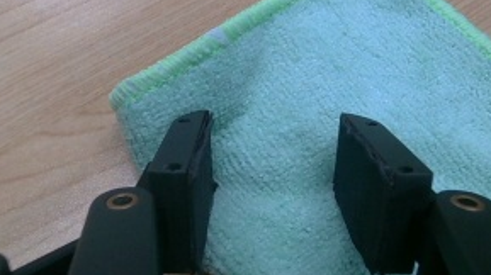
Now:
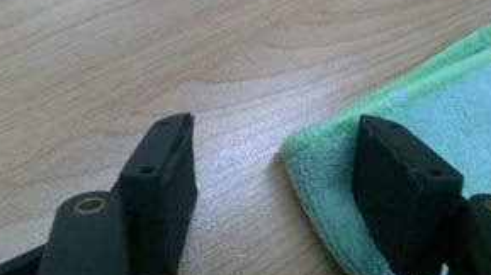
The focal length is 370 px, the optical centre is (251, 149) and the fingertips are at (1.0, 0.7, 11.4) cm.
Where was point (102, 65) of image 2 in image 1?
[49, 67]
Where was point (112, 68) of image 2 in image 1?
[59, 70]
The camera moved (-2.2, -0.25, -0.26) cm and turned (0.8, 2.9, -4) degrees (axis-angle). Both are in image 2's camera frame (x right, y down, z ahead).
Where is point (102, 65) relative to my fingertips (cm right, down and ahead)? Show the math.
In image 1: (49, 67)
Lens distortion: small
Corrected for the turn = (49, 67) rotated by (-0.8, -2.9, 4) degrees = (31, 55)
Disparity in x = 31 - 102 = -71 px
Pixels from centre = 31 - 251 = -220 px
Depth = (focal length · move right - pixels from centre · move ahead) / disparity = (370 · (-2.2) - (-220) · (-0.26)) / (-71) = (-814 - 57.2) / (-71) = -871.2 / (-71) = 12.3 cm
Right of the camera = (x - centre x) · depth / focal length = (102 - 251) · 12.3 / 370 = -5.0 cm
Down from the camera = (y - centre y) · depth / focal length = (65 - 149) · 12.3 / 370 = -2.8 cm
Offset = (right, down, depth) - fingertips = (-5.0, -2.8, 12.3) - (1.0, 0.7, 11.4) = (-6.0, -3.5, 0.9) cm
Is that point where the fingertips would close? no
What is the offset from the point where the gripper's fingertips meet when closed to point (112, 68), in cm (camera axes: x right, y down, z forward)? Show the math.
In image 1: (59, 70)
Lens distortion: small
Corrected for the turn = (59, 70) rotated by (-0.8, -2.9, 4) degrees = (41, 59)
Disparity in x = 41 - 112 = -71 px
Pixels from centre = 41 - 251 = -210 px
Depth = (focal length · move right - pixels from centre · move ahead) / disparity = (370 · (-2.2) - (-210) · (-0.26)) / (-71) = (-814 - 54.6) / (-71) = -868.6 / (-71) = 12.2 cm
Right of the camera = (x - centre x) · depth / focal length = (112 - 251) · 12.2 / 370 = -4.6 cm
Down from the camera = (y - centre y) · depth / focal length = (68 - 149) · 12.2 / 370 = -2.7 cm
Offset = (right, down, depth) - fingertips = (-4.6, -2.7, 12.2) - (1.0, 0.7, 11.4) = (-5.6, -3.4, 0.8) cm
Is that point where the fingertips would close? no
